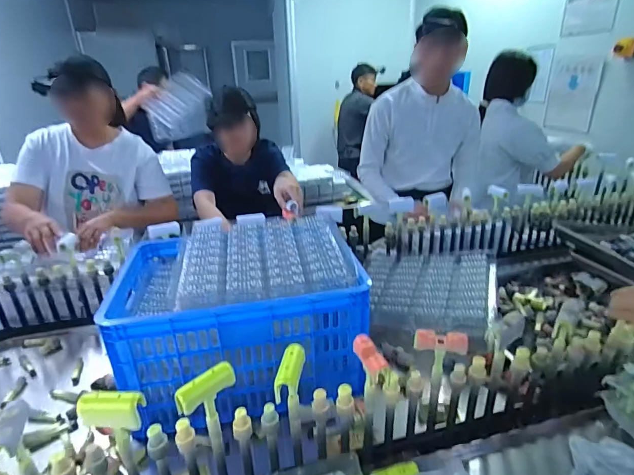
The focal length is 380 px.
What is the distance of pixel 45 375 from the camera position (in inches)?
41.09

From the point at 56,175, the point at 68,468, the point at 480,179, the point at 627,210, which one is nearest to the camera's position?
the point at 68,468

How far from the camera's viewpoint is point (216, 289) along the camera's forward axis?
707 mm

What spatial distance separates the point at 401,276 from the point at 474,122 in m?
0.84

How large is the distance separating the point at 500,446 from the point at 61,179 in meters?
1.47

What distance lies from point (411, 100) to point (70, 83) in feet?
3.92

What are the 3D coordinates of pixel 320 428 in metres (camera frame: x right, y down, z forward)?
(0.005, 0.296, 0.591)

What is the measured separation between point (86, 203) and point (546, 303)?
1478mm

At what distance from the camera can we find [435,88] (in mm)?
1423

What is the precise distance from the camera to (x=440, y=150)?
1.52 metres

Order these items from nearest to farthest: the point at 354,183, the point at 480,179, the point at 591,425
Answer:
the point at 591,425 < the point at 480,179 < the point at 354,183

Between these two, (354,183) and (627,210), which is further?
(354,183)

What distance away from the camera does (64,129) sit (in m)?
1.33

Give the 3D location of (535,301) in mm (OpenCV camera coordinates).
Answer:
(586, 171, 1020)

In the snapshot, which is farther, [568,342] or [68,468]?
[568,342]

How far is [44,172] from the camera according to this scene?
4.201 feet

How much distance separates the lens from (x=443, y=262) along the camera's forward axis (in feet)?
3.46

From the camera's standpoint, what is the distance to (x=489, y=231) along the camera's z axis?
51.98 inches

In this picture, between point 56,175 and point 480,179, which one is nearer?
point 56,175

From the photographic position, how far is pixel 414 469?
24.09 inches

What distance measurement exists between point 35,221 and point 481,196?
171.1 centimetres

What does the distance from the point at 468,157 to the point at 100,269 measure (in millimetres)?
1408

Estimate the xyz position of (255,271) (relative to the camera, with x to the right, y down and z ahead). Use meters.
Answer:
(-0.123, 0.068, 0.758)
